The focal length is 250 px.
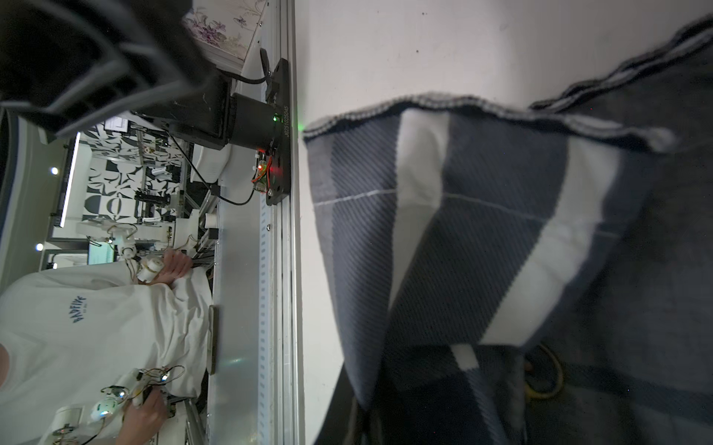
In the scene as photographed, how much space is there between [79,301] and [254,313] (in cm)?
74.6

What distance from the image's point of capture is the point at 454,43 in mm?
143

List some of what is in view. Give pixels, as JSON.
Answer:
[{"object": "pillowcase", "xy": [482, 238]}, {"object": "strip lamp", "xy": [70, 180]}]

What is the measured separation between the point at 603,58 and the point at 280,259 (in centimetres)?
32.3

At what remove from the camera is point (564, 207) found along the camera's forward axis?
0.063m

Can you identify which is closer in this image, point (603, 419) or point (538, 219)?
point (538, 219)

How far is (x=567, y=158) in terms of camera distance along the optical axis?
0.060 meters

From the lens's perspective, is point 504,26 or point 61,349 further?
point 61,349

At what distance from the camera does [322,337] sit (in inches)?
9.31

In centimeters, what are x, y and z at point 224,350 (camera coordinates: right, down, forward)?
(-28.2, 25.7, 53.3)

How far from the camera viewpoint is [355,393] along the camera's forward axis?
0.222 feet

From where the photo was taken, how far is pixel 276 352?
1.037 feet

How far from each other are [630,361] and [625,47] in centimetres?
10.1

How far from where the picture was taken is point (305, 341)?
263 millimetres

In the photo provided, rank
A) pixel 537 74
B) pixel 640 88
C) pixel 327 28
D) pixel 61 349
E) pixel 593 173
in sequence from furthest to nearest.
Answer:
1. pixel 61 349
2. pixel 327 28
3. pixel 537 74
4. pixel 640 88
5. pixel 593 173

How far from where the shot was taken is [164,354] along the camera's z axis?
756mm

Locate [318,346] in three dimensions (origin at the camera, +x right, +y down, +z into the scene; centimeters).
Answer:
(-3.7, 11.3, 24.1)

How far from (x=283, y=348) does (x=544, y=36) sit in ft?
1.104
